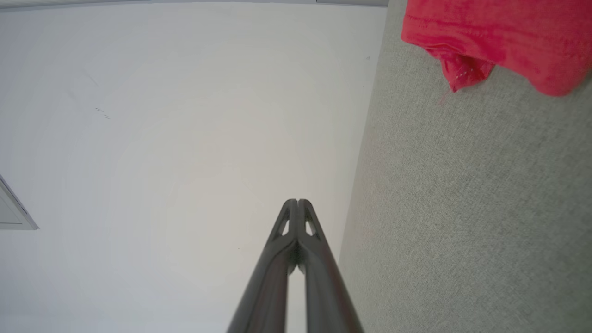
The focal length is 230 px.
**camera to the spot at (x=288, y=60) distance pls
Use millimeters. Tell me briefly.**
Looks like 513 mm.

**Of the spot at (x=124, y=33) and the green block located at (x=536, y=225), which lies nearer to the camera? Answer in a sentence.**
I can't see the green block here.

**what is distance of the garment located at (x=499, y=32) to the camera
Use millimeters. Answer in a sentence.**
It's roughly 120 mm from the lens.

